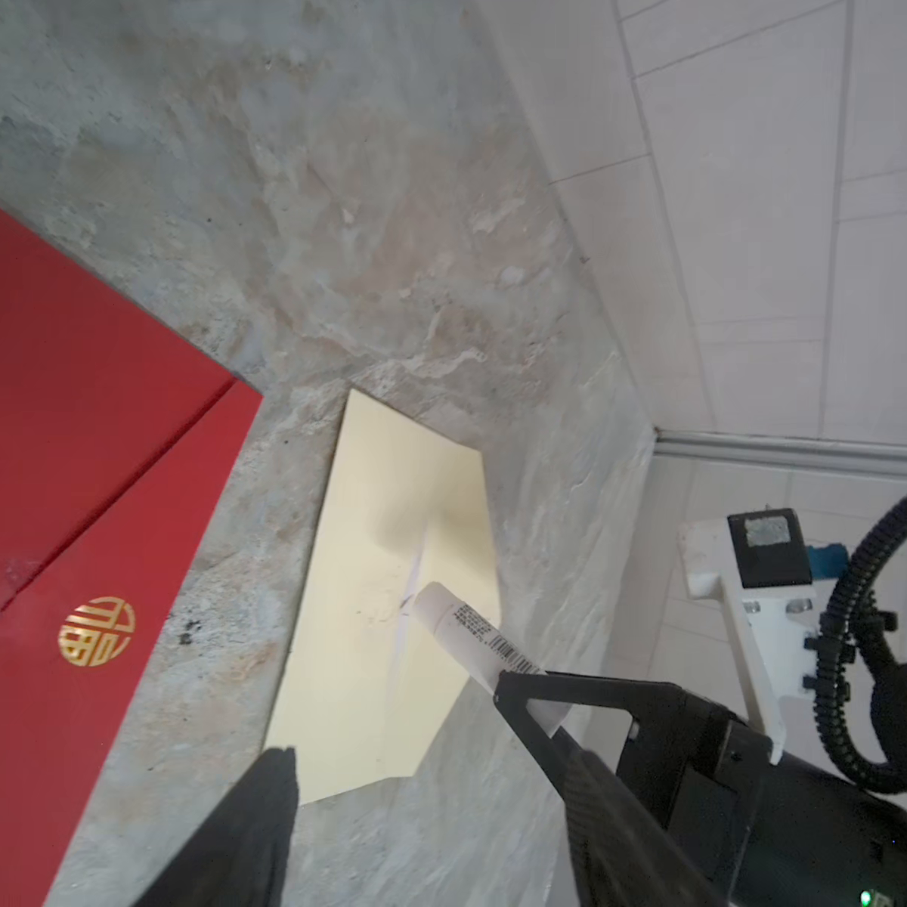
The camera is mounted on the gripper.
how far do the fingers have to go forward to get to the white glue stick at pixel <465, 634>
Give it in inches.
Around 6.0 in forward.
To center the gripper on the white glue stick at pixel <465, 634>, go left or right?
Going by the photo, right.
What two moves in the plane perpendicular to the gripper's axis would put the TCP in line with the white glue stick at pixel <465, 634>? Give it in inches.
It's 0.8 in right and 4.2 in down in the gripper's frame.
